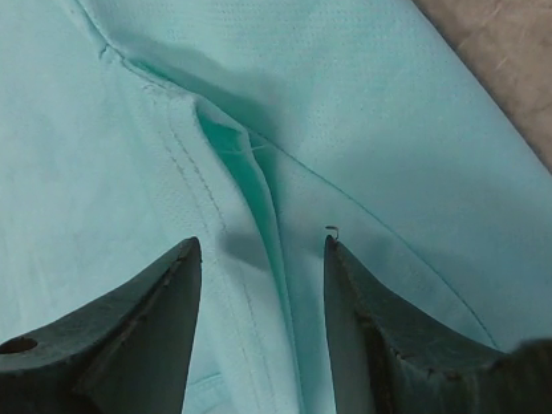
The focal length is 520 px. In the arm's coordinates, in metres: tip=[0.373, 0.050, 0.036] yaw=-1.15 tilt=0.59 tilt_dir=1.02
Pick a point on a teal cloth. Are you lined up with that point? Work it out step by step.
Teal cloth: pixel (104, 67)
Where the gripper would land: (281, 225)
Error right in the picture ≈ -0.063 m
Error up in the picture ≈ 0.046 m
Picture right, in the arm's axes = (cos(yaw), sin(yaw)) = (cos(-1.15), sin(-1.15)) = (0.408, -0.913)
Picture up, in the arm's axes = (-sin(yaw), cos(yaw)) = (0.913, 0.408)
Move = error right × picture right + error up × picture up = -0.063 × (0.408, -0.913) + 0.046 × (0.913, 0.408) = (0.016, 0.076) m
Target = tip + move = (0.373, 0.050) + (0.016, 0.076) = (0.389, 0.126) m
Length of the move = √(0.016² + 0.076²) = 0.078 m
Lined up (within 0.02 m)? 0.078 ≥ 0.02, so no
